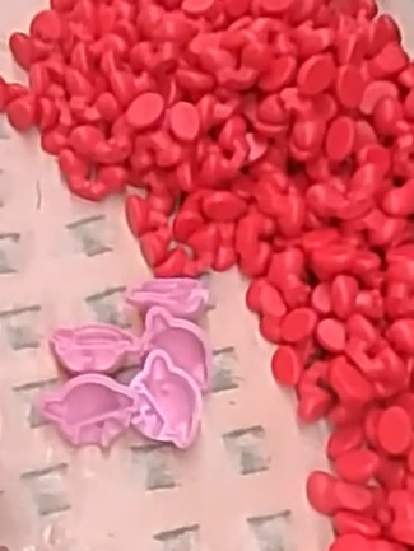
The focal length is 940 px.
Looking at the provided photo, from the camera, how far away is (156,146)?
0.410m

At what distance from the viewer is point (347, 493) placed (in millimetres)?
360

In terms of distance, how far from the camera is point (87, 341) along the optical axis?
0.377 meters

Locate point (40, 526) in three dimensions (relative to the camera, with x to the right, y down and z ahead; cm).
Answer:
(-6.3, 9.5, 34.8)

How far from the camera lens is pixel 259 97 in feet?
1.360

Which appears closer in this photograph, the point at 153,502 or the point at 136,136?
the point at 153,502

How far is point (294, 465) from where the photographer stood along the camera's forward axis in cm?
37.5

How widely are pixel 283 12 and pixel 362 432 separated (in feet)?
0.591

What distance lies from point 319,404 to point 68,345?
104 millimetres

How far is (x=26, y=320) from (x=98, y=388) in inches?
2.04

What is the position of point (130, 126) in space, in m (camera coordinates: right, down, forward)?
(-0.033, -0.063, 0.409)

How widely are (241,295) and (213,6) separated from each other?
130 millimetres

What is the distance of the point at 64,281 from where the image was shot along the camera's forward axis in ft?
1.314

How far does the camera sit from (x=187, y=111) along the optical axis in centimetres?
40.6

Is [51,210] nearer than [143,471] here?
No

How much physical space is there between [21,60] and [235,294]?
15.2cm

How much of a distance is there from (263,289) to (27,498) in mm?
133

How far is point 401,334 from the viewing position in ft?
1.239

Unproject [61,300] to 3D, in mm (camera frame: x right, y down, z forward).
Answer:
(-61, 11, 396)

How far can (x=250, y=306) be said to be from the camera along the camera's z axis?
0.409m

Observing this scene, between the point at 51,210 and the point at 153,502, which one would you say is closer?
the point at 153,502
